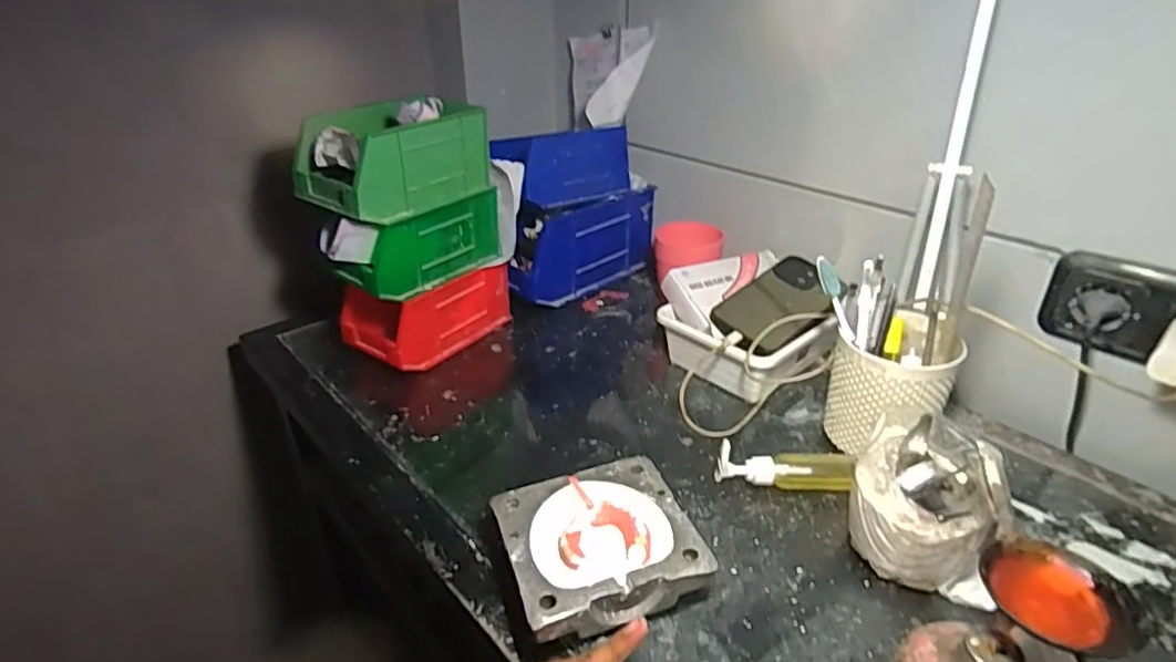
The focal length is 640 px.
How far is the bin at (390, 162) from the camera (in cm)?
64.0
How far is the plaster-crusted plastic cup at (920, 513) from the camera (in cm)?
46.2
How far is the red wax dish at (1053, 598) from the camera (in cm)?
33.5
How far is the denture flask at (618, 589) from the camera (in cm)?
46.6
